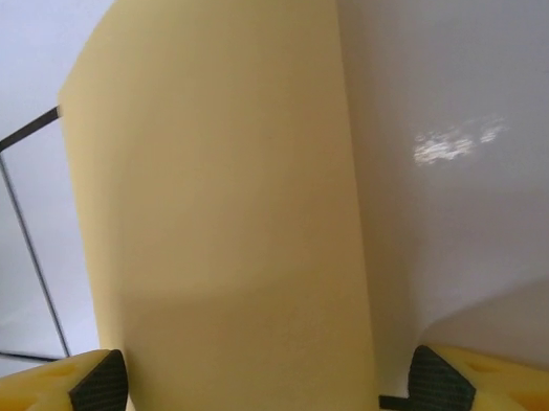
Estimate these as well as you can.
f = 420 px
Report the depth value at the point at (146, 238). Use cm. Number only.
8.4
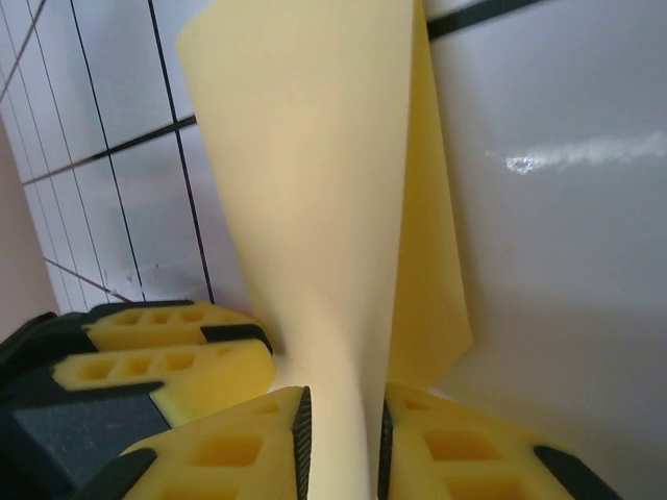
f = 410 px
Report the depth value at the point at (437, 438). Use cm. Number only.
7.0
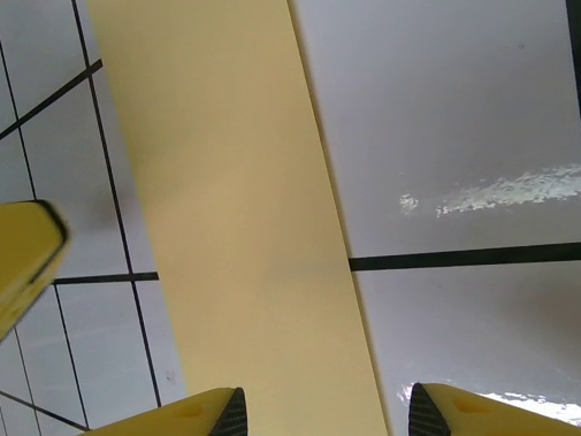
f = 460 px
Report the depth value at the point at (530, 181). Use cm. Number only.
9.9
